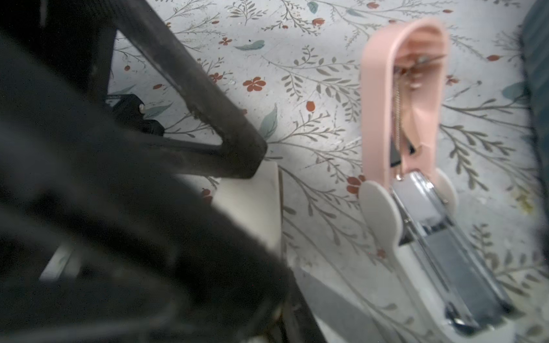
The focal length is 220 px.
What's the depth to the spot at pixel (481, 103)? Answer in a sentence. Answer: It's 147mm away.
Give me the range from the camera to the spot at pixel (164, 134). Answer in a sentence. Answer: That's 150mm.
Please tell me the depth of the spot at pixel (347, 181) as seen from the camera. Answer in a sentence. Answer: It's about 126mm away.
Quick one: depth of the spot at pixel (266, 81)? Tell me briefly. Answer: 170mm from the camera.
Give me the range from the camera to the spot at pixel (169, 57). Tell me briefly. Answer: Depth: 60mm.
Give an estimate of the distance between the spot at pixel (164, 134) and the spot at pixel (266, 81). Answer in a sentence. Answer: It's about 87mm.
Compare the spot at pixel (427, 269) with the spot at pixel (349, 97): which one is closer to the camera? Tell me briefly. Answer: The spot at pixel (427, 269).
